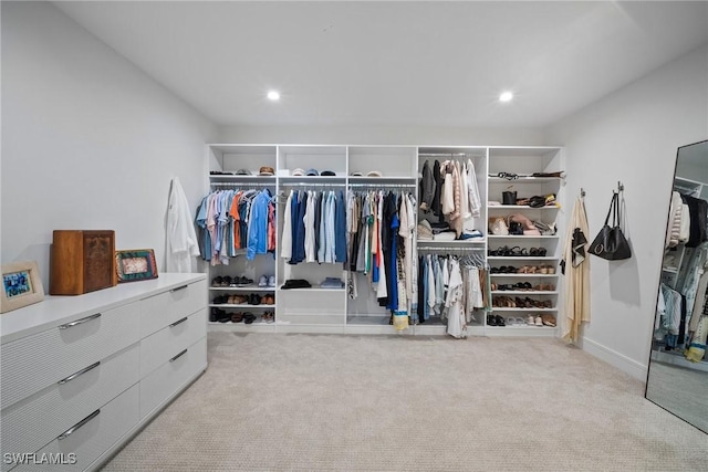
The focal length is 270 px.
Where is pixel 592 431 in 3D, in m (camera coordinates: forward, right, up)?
(1.66, 1.45, -1.19)

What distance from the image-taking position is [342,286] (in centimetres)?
328

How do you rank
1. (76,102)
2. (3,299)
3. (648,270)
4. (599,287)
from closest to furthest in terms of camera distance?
(3,299) < (76,102) < (648,270) < (599,287)

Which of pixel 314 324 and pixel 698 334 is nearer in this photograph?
pixel 698 334

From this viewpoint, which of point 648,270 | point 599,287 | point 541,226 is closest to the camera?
point 648,270

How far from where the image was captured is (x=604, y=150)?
262 cm

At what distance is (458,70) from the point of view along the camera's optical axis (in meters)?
2.20

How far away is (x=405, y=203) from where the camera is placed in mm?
3037

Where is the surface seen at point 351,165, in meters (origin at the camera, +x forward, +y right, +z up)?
(3.54, -0.04, 0.92)

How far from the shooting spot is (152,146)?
7.90 feet

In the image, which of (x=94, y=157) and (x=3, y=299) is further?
(x=94, y=157)

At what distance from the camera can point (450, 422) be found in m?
1.72

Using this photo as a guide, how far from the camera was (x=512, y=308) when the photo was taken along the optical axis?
3.18 metres

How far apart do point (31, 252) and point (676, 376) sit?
13.5 ft

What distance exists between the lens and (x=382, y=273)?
3.00 m

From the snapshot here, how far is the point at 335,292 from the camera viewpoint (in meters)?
3.19

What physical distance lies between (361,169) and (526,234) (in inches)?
83.7

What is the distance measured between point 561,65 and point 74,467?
3822mm

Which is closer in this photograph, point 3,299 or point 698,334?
point 3,299

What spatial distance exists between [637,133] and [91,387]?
4.12 meters

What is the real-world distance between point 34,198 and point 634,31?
12.3ft

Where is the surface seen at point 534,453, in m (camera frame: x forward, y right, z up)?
(1.49, 0.99, -1.19)

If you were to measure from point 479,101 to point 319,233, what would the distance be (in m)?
2.15
